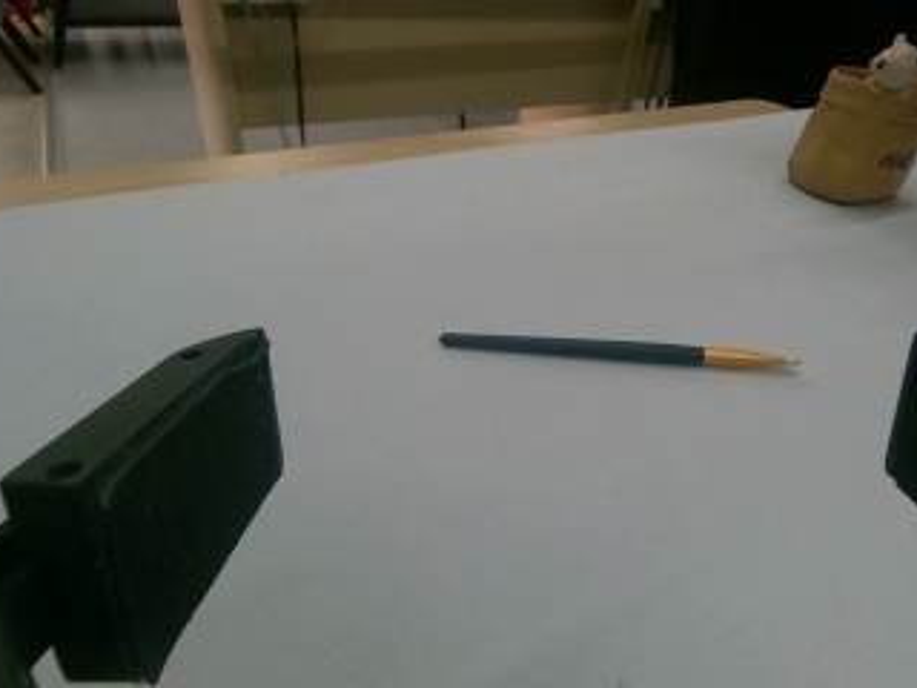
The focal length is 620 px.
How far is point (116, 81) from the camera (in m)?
2.763
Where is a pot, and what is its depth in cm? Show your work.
Pixel: (861, 139)
Edge pixels: (814, 111), (916, 157)
Span in pixels = √((916 − 814)² + (157 − 111)²) = 112 px
Actual span ≈ 7.6 cm
Depth = focal length × actual span ÷ span in pixels = 620 × 7.6 ÷ 112 = 42.1 cm
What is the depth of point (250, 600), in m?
0.161
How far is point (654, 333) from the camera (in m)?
0.277
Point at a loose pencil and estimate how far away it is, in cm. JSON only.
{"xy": [614, 351], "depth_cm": 25.6}
